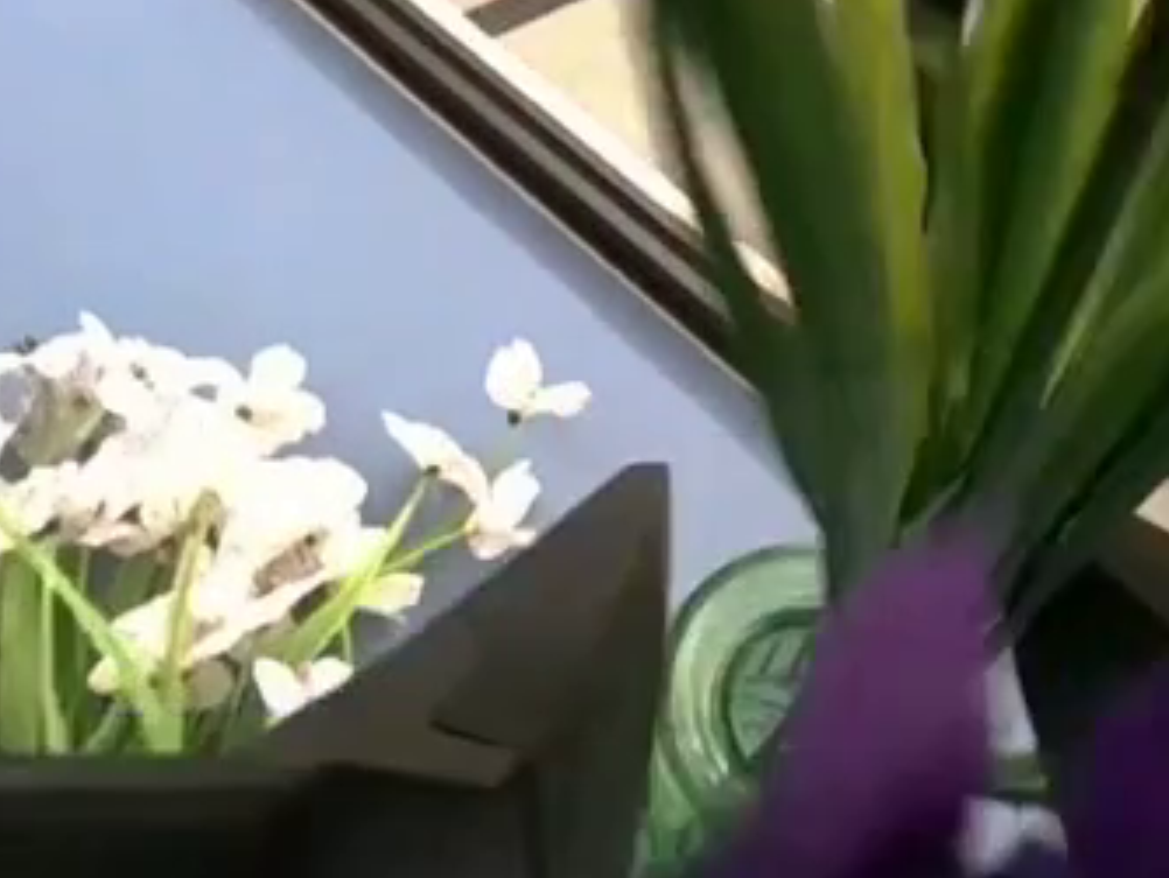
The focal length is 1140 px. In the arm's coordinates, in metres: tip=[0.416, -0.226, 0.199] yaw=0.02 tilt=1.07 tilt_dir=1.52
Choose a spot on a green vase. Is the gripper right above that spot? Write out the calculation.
Green vase: at (740, 638)
Going straight down, the gripper lands at: (861, 523)
Error right in the image: about -0.004 m
Error up in the image: about 0.017 m (as if seen from straight overhead; perspective puts the point's pixel below the landing spot)
Image right, in the arm's axes = (cos(yaw), sin(yaw)) = (cos(0.02), sin(0.02)) = (1.000, 0.020)
Image up, in the arm's axes = (-sin(yaw), cos(yaw)) = (-0.020, 1.000)
Move = error right * image right + error up * image up = -0.004 * (1.000, 0.020) + 0.017 * (-0.020, 1.000) = (-0.004, 0.017) m
New position = tip + move = (0.416, -0.226) + (-0.004, 0.017) = (0.412, -0.209) m
Distance to move = sqrt((-0.004)^2 + 0.017^2) = 0.017 m
Lined up (within 0.02 m)? 0.017 < 0.02, so yes
